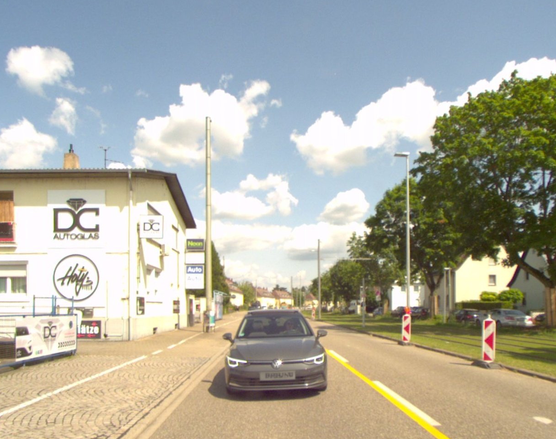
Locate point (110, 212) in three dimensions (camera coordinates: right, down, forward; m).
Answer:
(-7.22, -0.20, 18.19)

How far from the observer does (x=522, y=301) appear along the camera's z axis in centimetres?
4798

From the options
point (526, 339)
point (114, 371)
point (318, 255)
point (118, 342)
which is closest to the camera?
point (114, 371)

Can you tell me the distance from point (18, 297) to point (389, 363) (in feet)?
51.9

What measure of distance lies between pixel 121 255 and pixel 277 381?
43.9ft

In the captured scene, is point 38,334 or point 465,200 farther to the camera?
point 465,200

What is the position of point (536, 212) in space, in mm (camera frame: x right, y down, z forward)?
(15441, -195, 25946)

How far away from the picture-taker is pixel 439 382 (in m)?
8.24

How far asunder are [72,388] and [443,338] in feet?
59.1

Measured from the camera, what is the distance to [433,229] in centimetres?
3858

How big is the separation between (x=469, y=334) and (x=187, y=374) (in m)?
19.1

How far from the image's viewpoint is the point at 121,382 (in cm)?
830

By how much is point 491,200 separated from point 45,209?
2181 centimetres

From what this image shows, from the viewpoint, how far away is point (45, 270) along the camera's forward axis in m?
17.6

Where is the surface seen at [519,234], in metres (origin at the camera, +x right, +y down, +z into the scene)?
(13.16, 0.97, 23.39)

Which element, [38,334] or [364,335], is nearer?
[38,334]

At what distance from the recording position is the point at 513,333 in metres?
22.9

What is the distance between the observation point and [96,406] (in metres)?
6.29

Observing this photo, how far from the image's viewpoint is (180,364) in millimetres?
11182

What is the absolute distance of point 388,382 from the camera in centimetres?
823

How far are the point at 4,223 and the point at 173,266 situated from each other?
9097 mm

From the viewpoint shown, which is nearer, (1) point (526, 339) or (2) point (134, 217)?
(2) point (134, 217)

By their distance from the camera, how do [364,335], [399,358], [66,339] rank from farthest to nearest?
[364,335]
[399,358]
[66,339]
